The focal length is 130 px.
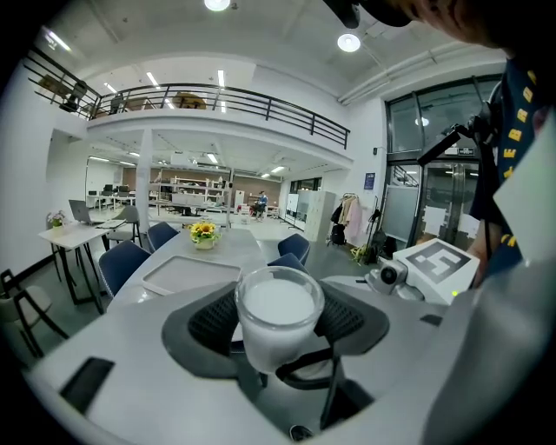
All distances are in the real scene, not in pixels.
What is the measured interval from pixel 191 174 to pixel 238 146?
9.127 feet

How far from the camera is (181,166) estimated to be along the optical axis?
238.8 cm

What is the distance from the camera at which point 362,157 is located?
3166 mm

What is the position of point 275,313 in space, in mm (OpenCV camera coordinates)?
(-1, 54, 67)

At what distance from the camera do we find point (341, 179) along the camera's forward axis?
3916 millimetres

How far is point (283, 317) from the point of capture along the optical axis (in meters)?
0.06

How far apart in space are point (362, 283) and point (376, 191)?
3665 millimetres

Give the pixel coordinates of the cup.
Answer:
[280, 311]

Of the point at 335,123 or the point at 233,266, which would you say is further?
the point at 335,123

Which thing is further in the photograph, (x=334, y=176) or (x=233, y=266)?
(x=334, y=176)

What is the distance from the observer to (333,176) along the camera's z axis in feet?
14.07

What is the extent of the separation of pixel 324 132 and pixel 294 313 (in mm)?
4391

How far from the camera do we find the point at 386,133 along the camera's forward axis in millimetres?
2560

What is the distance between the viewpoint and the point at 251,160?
4.88 metres

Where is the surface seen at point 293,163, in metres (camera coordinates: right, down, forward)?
(0.582, -2.180, 4.800)

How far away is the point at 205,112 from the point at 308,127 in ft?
8.57

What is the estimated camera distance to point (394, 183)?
2.66 meters

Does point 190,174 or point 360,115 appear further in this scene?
point 190,174
